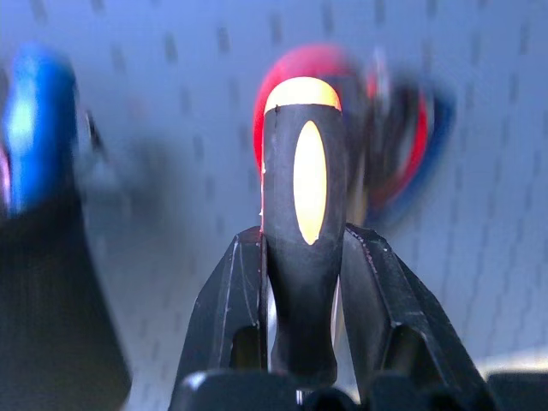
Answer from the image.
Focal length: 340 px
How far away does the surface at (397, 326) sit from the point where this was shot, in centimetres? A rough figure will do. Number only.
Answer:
6
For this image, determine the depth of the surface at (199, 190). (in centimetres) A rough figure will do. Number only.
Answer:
19
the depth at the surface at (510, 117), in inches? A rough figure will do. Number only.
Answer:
7
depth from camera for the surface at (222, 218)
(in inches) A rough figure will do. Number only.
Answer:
8
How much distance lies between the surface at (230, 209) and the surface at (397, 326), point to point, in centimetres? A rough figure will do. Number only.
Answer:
14
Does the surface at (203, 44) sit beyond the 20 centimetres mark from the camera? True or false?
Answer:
False
